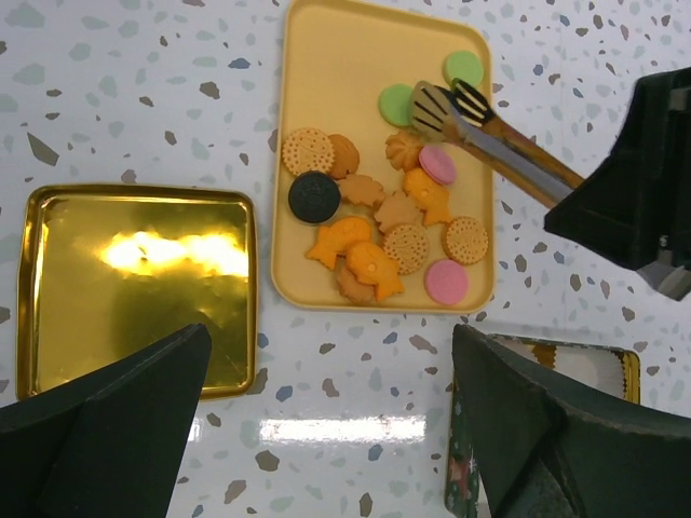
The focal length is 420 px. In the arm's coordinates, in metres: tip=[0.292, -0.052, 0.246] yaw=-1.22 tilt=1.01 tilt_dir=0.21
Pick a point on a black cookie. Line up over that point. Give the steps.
Black cookie: pixel (313, 194)
Spot straight below the gripper: (279, 328)
Error right in the image ≈ 0.025 m
Error up in the image ≈ 0.117 m
Image right, in the arm's axes = (cos(yaw), sin(yaw)) = (cos(-1.22), sin(-1.22)) = (0.344, -0.939)
Image up, in the arm's axes = (-sin(yaw), cos(yaw)) = (0.939, 0.344)
Move = error right × image right + error up × image up = 0.025 × (0.344, -0.939) + 0.117 × (0.939, 0.344) = (0.118, 0.017) m
New position = tip + move = (0.292, -0.052) + (0.118, 0.017) = (0.410, -0.035) m
Length of the move = √(0.118² + 0.017²) = 0.119 m
Lined up already (within 0.02 m)? 0.119 ≥ 0.02, so no
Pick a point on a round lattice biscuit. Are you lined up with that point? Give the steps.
Round lattice biscuit: pixel (406, 242)
Spot straight below the gripper: (279, 328)
Error right in the image ≈ 0.112 m
Error up in the image ≈ 0.079 m
Image right, in the arm's axes = (cos(yaw), sin(yaw)) = (cos(-1.22), sin(-1.22)) = (0.344, -0.939)
Image up, in the arm's axes = (-sin(yaw), cos(yaw)) = (0.939, 0.344)
Move = error right × image right + error up × image up = 0.112 × (0.344, -0.939) + 0.079 × (0.939, 0.344) = (0.113, -0.078) m
New position = tip + move = (0.292, -0.052) + (0.113, -0.078) = (0.405, -0.130) m
Length of the move = √(0.113² + (-0.078)²) = 0.137 m
Lined up (within 0.02 m)? 0.137 ≥ 0.02, so no
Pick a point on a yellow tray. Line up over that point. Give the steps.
Yellow tray: pixel (125, 264)
Spot straight below the gripper: (279, 328)
Error right in the image ≈ -0.128 m
Error up in the image ≈ 0.051 m
Image right, in the arm's axes = (cos(yaw), sin(yaw)) = (cos(-1.22), sin(-1.22)) = (0.344, -0.939)
Image up, in the arm's axes = (-sin(yaw), cos(yaw)) = (0.939, 0.344)
Move = error right × image right + error up × image up = -0.128 × (0.344, -0.939) + 0.051 × (0.939, 0.344) = (0.004, 0.138) m
New position = tip + move = (0.292, -0.052) + (0.004, 0.138) = (0.296, 0.086) m
Length of the move = √(0.004² + 0.138²) = 0.138 m
Lined up already (within 0.02 m)? 0.138 ≥ 0.02, so no
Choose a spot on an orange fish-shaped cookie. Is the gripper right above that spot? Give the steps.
Orange fish-shaped cookie: pixel (335, 237)
Spot straight below the gripper: (279, 328)
Error right in the image ≈ 0.045 m
Error up in the image ≈ 0.080 m
Image right, in the arm's axes = (cos(yaw), sin(yaw)) = (cos(-1.22), sin(-1.22)) = (0.344, -0.939)
Image up, in the arm's axes = (-sin(yaw), cos(yaw)) = (0.939, 0.344)
Move = error right × image right + error up × image up = 0.045 × (0.344, -0.939) + 0.080 × (0.939, 0.344) = (0.091, -0.015) m
New position = tip + move = (0.292, -0.052) + (0.091, -0.015) = (0.383, -0.067) m
Length of the move = √(0.091² + (-0.015)²) = 0.092 m
Lined up (within 0.02 m)? 0.092 ≥ 0.02, so no
